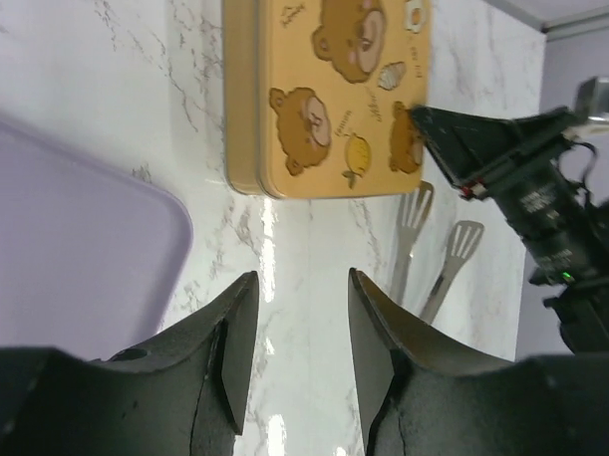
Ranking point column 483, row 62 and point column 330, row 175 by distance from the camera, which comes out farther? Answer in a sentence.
Point column 483, row 62 sits farther back.
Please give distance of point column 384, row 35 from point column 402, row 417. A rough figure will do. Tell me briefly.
roughly 319 millimetres
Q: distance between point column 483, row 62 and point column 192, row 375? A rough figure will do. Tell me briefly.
~601 millimetres
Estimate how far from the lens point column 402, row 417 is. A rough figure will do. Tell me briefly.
69 millimetres, roughly.
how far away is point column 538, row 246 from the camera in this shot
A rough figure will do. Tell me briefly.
334 millimetres or so.
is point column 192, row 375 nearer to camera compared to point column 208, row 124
Yes
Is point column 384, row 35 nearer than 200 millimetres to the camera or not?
No
